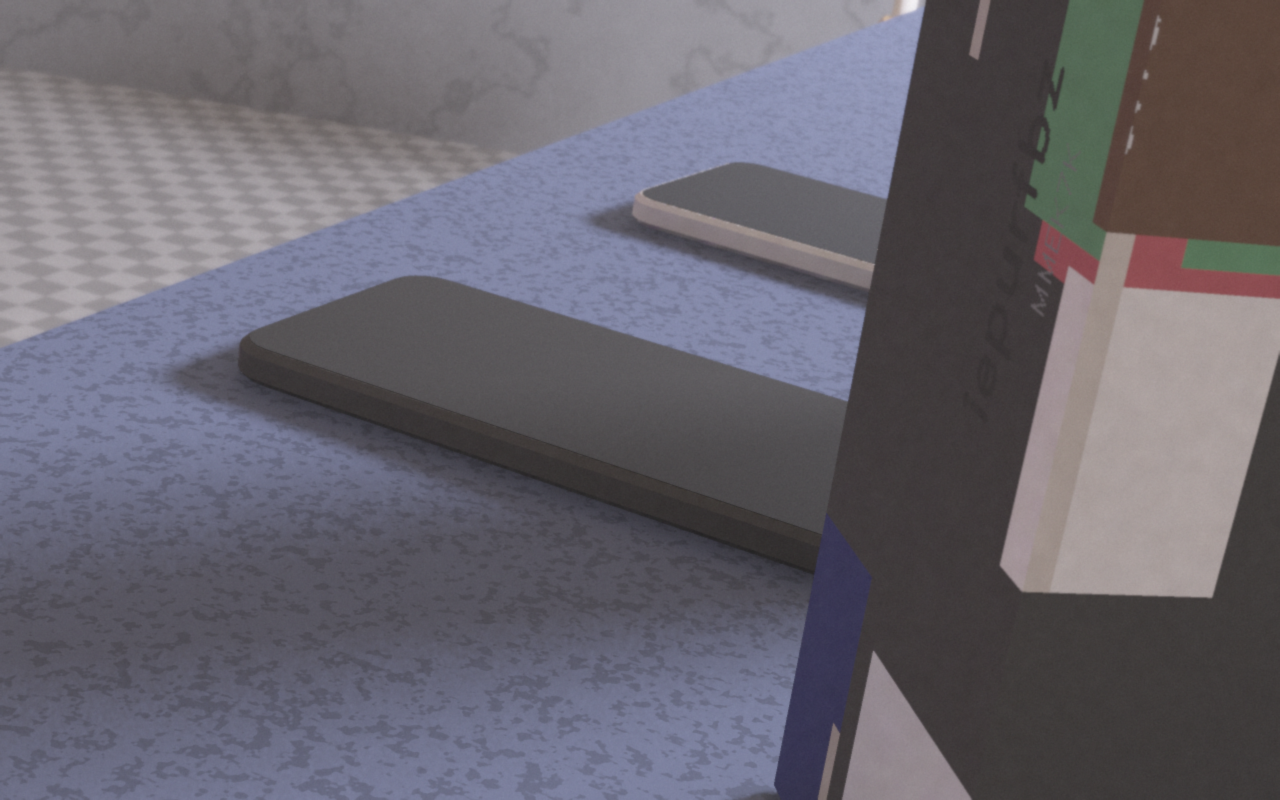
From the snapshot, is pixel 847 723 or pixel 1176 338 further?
pixel 847 723

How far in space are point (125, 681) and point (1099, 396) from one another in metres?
0.16

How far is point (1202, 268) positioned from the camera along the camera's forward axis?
0.21m

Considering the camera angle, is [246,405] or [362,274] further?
[362,274]

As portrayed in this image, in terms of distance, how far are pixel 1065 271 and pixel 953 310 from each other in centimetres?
2.9

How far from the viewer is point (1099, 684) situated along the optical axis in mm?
226

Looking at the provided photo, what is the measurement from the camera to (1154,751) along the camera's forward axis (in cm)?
23.2

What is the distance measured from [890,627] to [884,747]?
0.61 inches

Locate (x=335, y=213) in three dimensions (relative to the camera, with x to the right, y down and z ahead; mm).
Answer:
(-451, -276, 2925)

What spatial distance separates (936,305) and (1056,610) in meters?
0.04

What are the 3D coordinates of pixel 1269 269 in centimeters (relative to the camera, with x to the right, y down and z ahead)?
(6.7, -1.4, 21.0)

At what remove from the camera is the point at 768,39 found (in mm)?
3310

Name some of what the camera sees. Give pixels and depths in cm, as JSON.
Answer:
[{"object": "phone", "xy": [570, 408], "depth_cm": 40.9}]

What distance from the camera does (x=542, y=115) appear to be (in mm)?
3395

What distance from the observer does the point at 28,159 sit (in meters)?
2.96

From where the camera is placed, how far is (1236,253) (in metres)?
0.21

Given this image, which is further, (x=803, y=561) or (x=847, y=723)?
(x=803, y=561)

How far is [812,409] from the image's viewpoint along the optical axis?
0.43 metres
